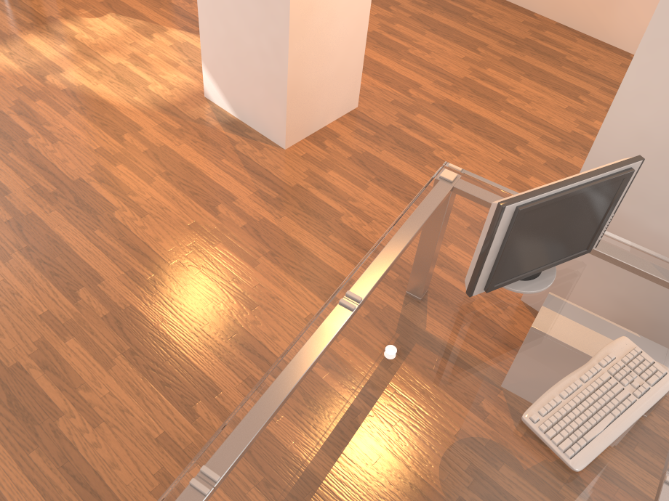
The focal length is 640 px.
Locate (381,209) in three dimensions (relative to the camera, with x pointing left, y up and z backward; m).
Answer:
(-0.24, 0.21, -3.36)

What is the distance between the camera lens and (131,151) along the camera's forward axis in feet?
11.5

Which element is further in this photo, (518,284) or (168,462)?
(168,462)

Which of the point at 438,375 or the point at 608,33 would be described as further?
the point at 608,33

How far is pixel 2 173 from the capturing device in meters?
3.31

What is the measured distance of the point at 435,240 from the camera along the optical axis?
2168 millimetres

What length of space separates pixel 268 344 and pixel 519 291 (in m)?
1.14

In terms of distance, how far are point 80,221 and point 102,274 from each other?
37 centimetres

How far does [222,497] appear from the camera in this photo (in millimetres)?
1522

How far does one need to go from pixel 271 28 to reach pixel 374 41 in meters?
1.53

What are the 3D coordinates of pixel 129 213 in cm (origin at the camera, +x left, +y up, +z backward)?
(102, 18, -318)

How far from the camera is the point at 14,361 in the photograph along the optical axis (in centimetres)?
257

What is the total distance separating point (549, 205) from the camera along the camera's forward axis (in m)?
1.77

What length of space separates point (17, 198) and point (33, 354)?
98 cm

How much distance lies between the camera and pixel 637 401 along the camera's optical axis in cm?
178

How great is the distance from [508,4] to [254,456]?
455 centimetres

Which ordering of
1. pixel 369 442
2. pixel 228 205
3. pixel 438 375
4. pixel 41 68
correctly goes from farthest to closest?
1. pixel 41 68
2. pixel 228 205
3. pixel 438 375
4. pixel 369 442

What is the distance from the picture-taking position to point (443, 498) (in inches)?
61.7

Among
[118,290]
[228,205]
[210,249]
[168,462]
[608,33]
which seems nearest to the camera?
[168,462]

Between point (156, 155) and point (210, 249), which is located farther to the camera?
point (156, 155)

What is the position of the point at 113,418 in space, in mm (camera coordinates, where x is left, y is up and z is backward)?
(837, -639, -2436)

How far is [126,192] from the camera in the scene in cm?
329

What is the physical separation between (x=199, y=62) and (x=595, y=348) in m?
3.19
